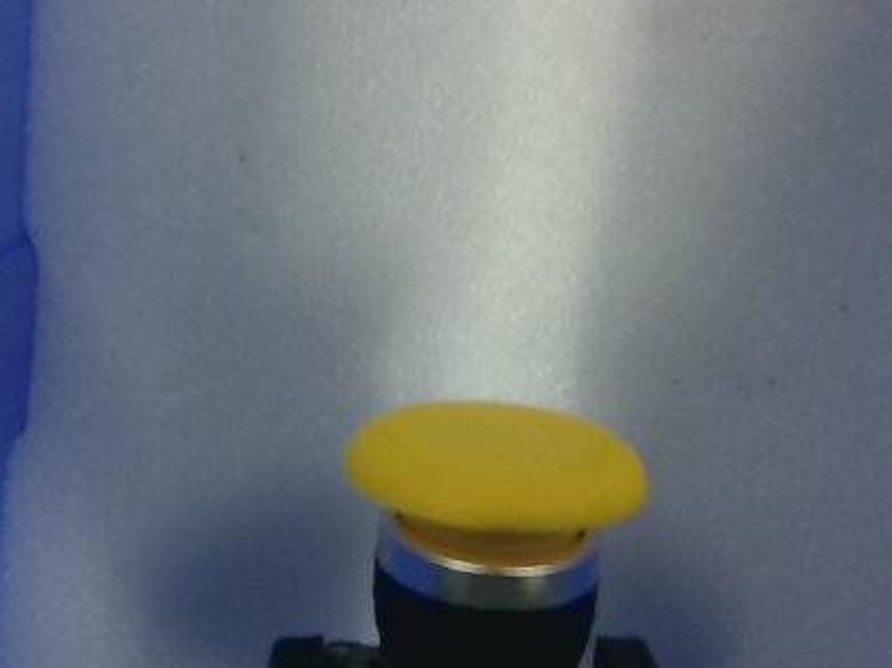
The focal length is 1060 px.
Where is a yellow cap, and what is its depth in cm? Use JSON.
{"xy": [454, 463], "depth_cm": 15.5}
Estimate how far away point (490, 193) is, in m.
0.17
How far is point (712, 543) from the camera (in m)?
0.19
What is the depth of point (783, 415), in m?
0.18
